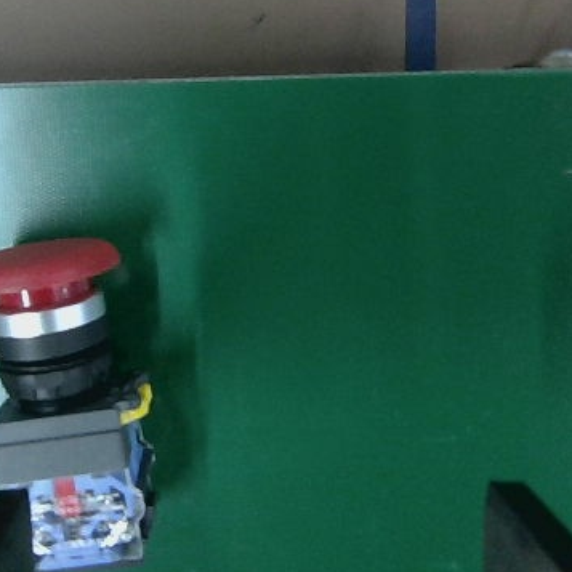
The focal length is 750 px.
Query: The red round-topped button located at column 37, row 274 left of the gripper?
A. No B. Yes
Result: B.
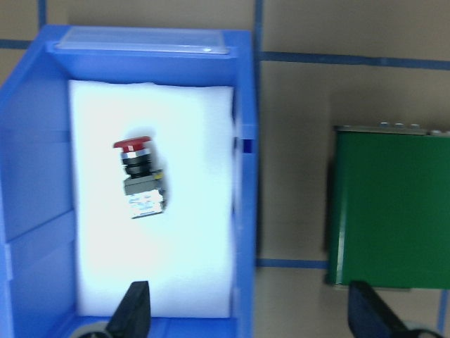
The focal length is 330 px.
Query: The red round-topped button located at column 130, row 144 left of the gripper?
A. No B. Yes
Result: B.
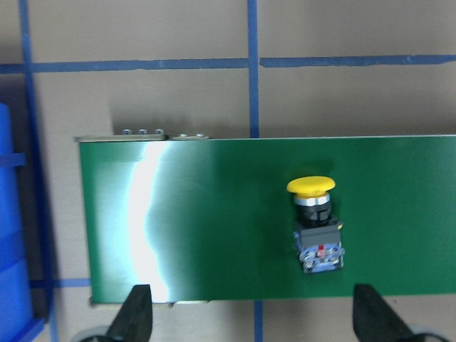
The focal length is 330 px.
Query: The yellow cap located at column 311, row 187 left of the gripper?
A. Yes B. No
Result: B.
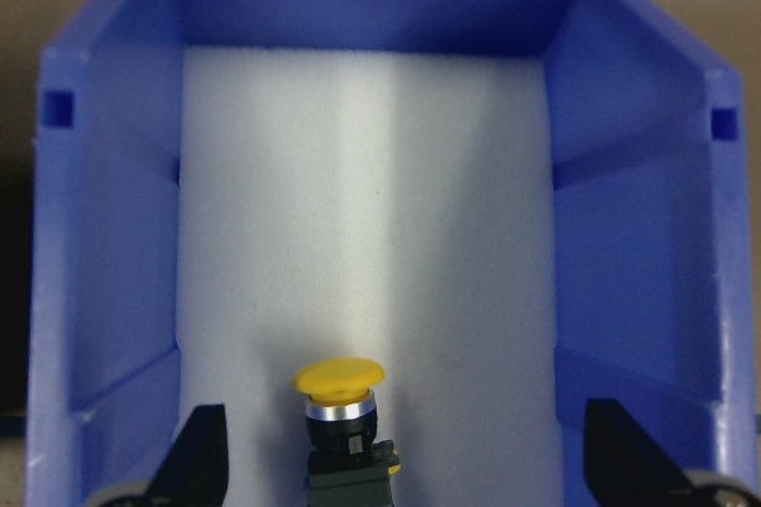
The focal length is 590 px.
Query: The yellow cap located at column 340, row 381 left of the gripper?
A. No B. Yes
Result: B.
